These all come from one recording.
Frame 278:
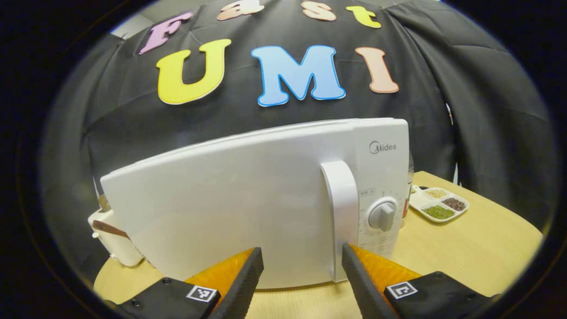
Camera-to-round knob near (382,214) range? 6.8 inches
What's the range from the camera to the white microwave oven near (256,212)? 6.6 inches
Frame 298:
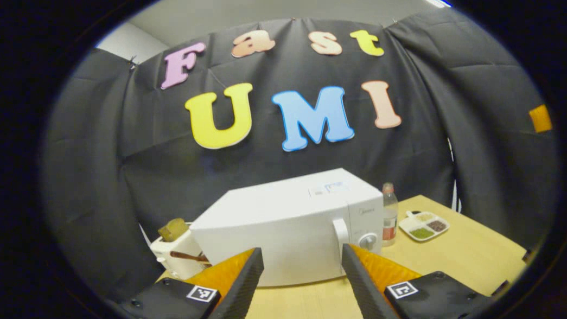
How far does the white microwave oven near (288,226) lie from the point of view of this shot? 12.4 inches
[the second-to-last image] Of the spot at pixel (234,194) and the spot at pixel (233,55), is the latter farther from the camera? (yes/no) yes
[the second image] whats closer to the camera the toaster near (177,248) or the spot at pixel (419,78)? the toaster near (177,248)
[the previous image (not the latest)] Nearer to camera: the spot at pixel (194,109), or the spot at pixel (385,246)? the spot at pixel (385,246)
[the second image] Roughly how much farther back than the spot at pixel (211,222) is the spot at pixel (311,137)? 18.3 inches
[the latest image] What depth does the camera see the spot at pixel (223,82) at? 31.4 inches
